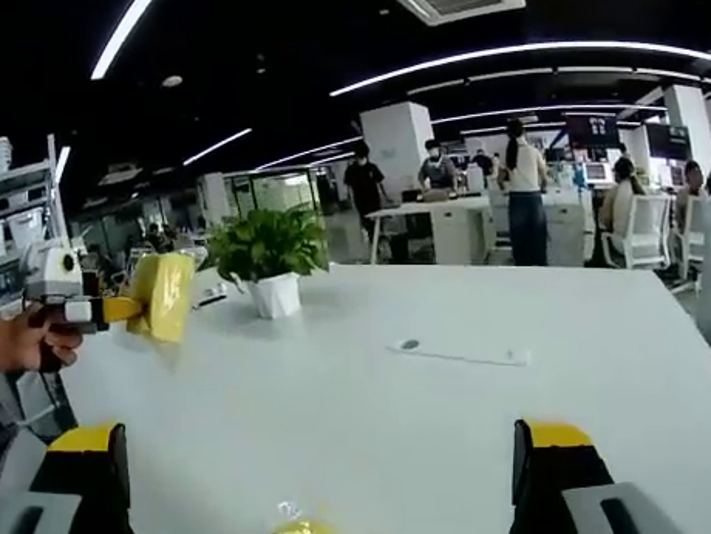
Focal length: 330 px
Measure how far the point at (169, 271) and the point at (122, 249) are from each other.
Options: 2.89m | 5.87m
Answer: 5.87m
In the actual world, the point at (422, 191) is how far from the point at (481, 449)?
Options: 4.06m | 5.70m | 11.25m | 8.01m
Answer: 4.06m
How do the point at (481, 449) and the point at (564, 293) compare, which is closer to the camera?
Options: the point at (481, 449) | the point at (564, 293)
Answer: the point at (481, 449)
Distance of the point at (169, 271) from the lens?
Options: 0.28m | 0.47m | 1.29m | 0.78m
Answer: 0.28m
